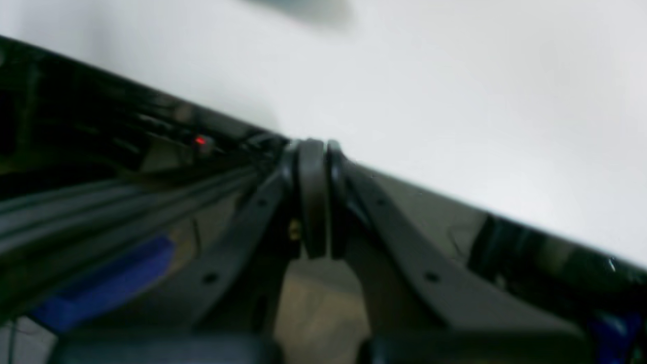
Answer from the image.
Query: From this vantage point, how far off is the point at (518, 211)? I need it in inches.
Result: I'd estimate 6.1 inches.
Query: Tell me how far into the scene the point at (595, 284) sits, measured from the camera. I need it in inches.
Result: 33.1 inches from the camera.
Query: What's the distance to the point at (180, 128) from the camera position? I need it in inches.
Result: 34.6 inches or so.
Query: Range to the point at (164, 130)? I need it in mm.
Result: Depth: 883 millimetres.
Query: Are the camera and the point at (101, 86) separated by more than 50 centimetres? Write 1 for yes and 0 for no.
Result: 1
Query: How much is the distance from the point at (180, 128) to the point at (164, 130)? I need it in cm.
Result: That's roughly 5.3 centimetres.
